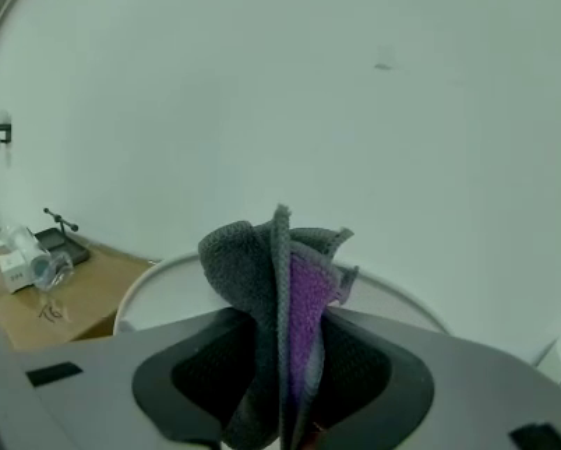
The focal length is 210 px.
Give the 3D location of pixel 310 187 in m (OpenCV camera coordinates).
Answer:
(0.047, -0.058, 0.324)

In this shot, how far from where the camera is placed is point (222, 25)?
0.280 m

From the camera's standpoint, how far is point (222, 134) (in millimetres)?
332

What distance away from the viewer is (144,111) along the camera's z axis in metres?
0.352

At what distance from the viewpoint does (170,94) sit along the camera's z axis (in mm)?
332

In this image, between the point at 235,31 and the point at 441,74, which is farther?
the point at 235,31

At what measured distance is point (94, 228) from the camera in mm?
463

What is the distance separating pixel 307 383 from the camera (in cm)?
8.9

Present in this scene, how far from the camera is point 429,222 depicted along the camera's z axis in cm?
29.4

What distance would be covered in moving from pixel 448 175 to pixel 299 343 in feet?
1.108

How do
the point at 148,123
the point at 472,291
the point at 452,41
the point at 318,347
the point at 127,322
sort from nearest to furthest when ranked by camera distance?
the point at 318,347
the point at 127,322
the point at 452,41
the point at 472,291
the point at 148,123

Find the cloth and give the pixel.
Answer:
[285,299]

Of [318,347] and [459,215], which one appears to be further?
[459,215]

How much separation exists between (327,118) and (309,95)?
0.046 meters

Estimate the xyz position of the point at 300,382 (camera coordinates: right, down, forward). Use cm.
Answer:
(0.9, 7.5, 8.8)

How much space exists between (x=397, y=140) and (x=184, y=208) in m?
0.387

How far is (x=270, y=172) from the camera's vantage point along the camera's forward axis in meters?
0.331

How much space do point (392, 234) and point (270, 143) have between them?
0.805 feet
